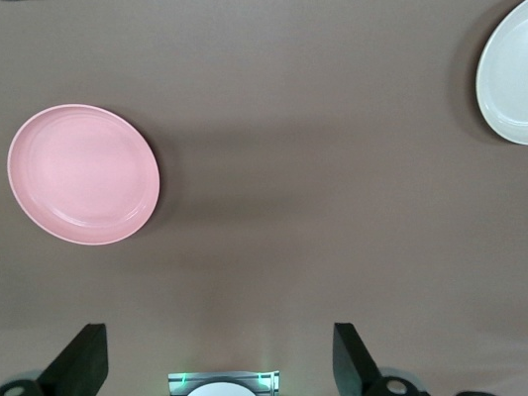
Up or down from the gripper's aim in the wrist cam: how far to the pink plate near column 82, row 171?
5.0 cm up
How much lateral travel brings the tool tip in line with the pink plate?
21.6 cm to the left
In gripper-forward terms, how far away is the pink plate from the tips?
37.0 cm
